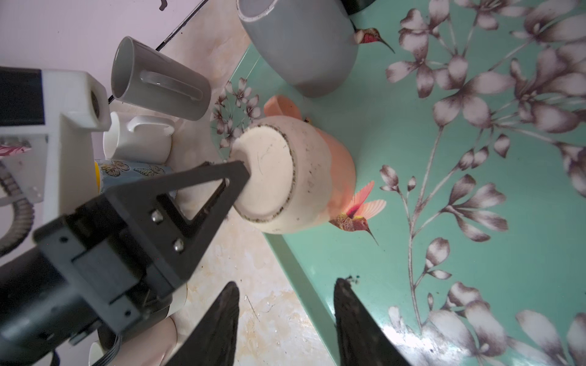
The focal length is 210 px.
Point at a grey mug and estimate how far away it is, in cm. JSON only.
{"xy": [153, 83], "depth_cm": 26.0}
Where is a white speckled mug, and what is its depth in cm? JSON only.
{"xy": [300, 187], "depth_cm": 13.4}
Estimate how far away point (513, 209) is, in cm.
14.0
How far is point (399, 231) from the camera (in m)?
0.18
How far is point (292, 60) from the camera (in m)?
0.17
